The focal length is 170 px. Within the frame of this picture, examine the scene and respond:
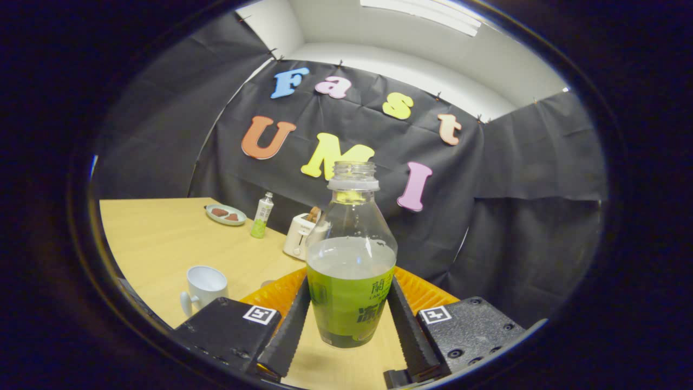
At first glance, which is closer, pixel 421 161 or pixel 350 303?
pixel 350 303

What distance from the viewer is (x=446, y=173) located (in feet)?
3.056

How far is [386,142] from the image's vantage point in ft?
3.122

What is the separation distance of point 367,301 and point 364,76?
139.5 centimetres

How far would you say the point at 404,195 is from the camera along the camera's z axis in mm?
925

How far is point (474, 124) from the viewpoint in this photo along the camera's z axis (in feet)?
3.165

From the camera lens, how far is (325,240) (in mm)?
102

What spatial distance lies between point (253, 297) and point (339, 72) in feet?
4.703

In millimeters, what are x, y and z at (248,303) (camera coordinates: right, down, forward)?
(-61, 72, 71)

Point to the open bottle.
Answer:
[351,254]

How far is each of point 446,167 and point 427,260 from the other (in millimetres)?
647

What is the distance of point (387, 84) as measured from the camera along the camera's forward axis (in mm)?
961

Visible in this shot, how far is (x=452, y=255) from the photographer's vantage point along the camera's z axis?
88.9cm

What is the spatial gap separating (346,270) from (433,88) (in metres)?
1.518

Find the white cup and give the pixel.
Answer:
(204,287)

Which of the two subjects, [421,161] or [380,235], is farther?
[421,161]

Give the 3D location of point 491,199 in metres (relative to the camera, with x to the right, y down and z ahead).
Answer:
(0.815, 0.007, 0.770)
